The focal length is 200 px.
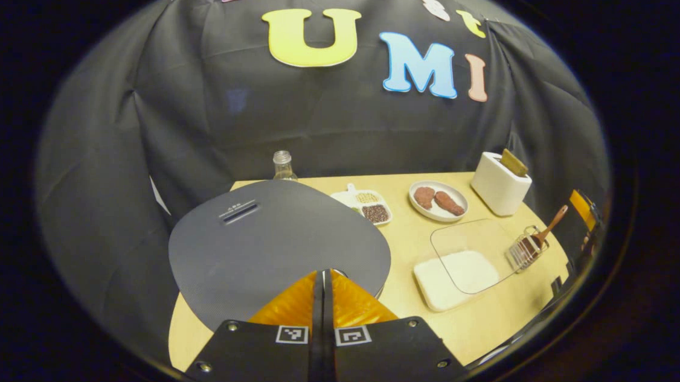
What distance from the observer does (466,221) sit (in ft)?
1.785

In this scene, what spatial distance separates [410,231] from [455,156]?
67.1 centimetres

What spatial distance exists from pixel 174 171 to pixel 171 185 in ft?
0.245

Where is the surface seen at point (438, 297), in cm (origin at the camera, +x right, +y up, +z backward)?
(21.3, -25.2, -30.5)

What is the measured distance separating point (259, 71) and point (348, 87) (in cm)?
32.5

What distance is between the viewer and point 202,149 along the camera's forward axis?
0.579m

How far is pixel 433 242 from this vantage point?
475 millimetres

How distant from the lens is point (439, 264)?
0.387 meters

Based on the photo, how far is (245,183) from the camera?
712 mm

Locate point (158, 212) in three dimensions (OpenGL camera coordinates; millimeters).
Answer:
(-659, -99, -467)

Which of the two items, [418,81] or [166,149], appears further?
[418,81]

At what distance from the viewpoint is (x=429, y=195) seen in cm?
65.3

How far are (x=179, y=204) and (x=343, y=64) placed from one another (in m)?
0.909

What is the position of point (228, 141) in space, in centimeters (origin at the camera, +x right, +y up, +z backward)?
(-40.8, 20.8, -60.4)

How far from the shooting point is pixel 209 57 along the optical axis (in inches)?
15.42

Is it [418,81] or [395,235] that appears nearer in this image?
[395,235]

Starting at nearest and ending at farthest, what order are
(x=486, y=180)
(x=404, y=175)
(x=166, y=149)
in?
(x=166, y=149), (x=486, y=180), (x=404, y=175)

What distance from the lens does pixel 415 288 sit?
13.90 inches

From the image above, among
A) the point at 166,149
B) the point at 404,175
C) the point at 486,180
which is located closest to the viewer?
the point at 166,149

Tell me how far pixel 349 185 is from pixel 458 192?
16.90 inches

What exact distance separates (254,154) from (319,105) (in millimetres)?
323

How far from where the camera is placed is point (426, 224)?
1.779ft

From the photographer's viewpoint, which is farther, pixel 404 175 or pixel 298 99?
pixel 404 175
